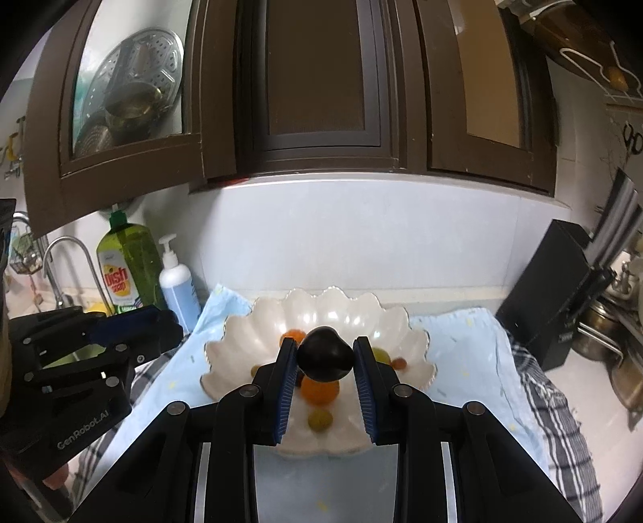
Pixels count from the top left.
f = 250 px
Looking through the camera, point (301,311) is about 40.3 cm away.
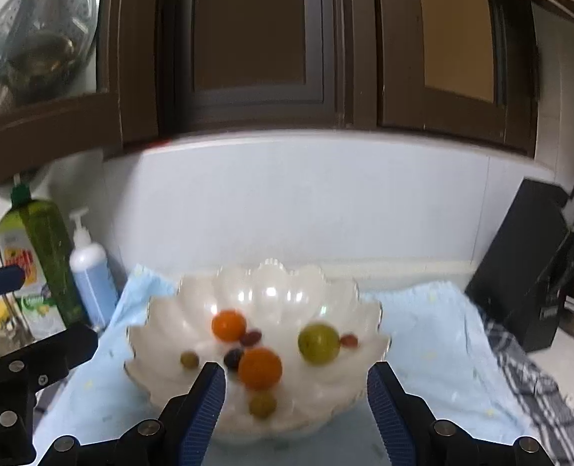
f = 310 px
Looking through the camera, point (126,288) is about 42.3 cm away.
